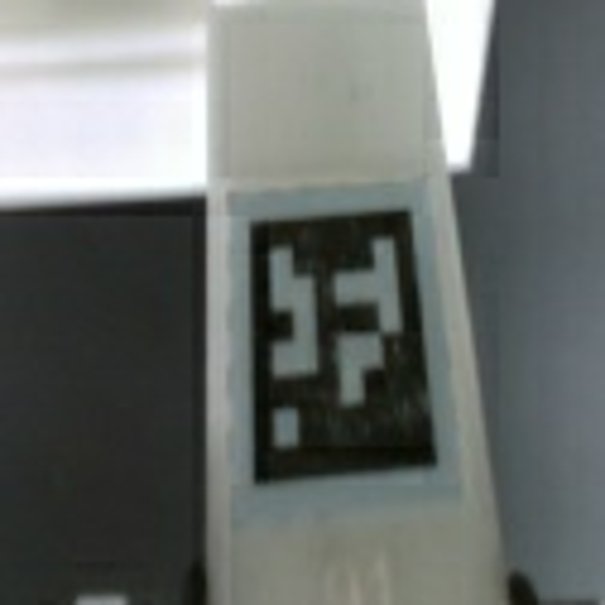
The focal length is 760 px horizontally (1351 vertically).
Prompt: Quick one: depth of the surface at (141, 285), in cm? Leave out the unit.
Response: 23.1

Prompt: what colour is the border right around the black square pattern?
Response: pale blue-grey

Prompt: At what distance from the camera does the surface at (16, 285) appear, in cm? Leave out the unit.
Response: 22.7

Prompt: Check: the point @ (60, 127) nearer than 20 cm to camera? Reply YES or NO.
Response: YES

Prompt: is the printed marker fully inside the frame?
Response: Yes, the whole marker is in the frame.

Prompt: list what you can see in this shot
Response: pale strip-like part, black-patterned fiducial tag, bright white panel, dark and grey background areas

